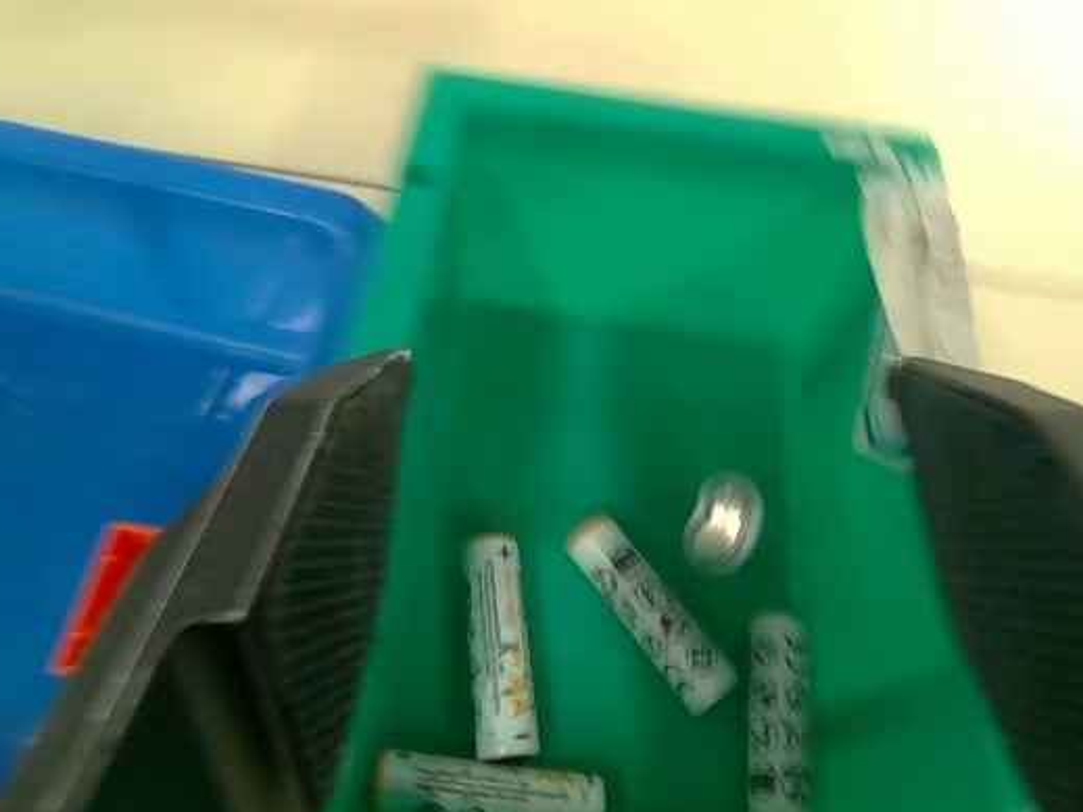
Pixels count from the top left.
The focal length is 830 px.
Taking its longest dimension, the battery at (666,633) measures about 0.052 m.
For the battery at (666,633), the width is 0.014 m.
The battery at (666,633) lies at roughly 0.201 m from the camera.
